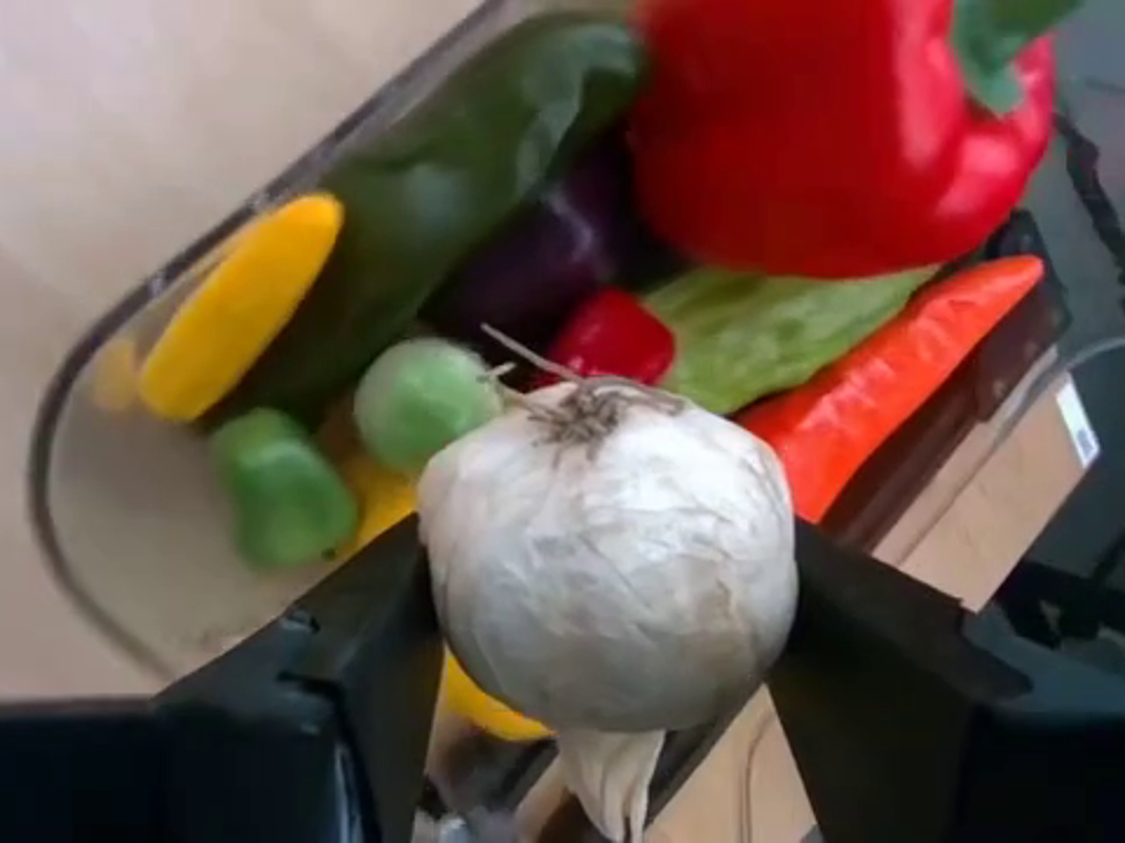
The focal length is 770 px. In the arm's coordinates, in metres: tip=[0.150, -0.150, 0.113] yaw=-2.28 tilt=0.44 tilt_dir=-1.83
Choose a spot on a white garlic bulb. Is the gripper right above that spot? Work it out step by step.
White garlic bulb: at (605, 558)
Where the gripper would land: (595, 556)
Offset right in the picture ~ -0.013 m
Offset up in the picture ~ 0.010 m
Picture right, in the arm's axes = (cos(yaw), sin(yaw)) = (cos(-2.28), sin(-2.28)) = (-0.651, -0.759)
Picture up, in the arm's axes = (-sin(yaw), cos(yaw)) = (0.759, -0.651)
Move = offset right * picture right + offset up * picture up = -0.013 * (-0.651, -0.759) + 0.010 * (0.759, -0.651) = (0.016, 0.003) m
Target = tip + move = (0.150, -0.150) + (0.016, 0.003) = (0.166, -0.147) m
Distance to move = sqrt(0.016**2 + 0.003**2) = 0.016 m
Lined up (within 0.02 m)? 0.016 < 0.02, so yes
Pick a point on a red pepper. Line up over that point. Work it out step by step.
Red pepper: at (840, 118)
Where the gripper would land: (595, 556)
Offset right in the picture ~ 0.048 m
Offset up in the picture ~ 0.065 m
Picture right, in the arm's axes = (cos(yaw), sin(yaw)) = (cos(-2.28), sin(-2.28)) = (-0.651, -0.759)
Picture up, in the arm's axes = (-sin(yaw), cos(yaw)) = (0.759, -0.651)
Move = offset right * picture right + offset up * picture up = 0.048 * (-0.651, -0.759) + 0.065 * (0.759, -0.651) = (0.018, -0.079) m
Target = tip + move = (0.150, -0.150) + (0.018, -0.079) = (0.168, -0.229) m
Distance to move = sqrt(0.018**2 + (-0.079)**2) = 0.081 m
Lined up already (within 0.02 m)? 0.081 >= 0.02, so no
